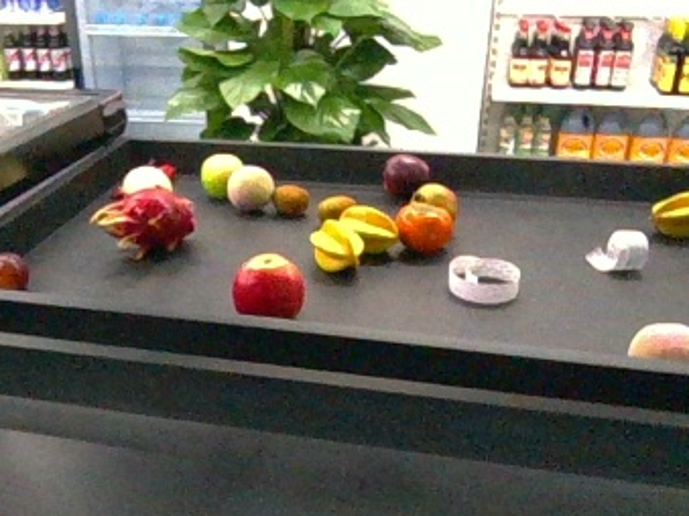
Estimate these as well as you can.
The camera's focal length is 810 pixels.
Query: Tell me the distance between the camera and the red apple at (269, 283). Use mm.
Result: approximately 1059 millimeters
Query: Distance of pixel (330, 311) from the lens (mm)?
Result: approximately 1118 millimeters
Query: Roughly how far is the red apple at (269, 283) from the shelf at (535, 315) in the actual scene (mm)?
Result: approximately 361 millimeters
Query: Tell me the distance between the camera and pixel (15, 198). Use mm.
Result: approximately 1366 millimeters
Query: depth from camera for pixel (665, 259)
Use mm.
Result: approximately 1295 millimeters
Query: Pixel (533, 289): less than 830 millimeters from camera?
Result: no
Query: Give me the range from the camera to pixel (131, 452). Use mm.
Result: approximately 786 millimeters
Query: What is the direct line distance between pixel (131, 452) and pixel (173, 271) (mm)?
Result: approximately 474 millimeters
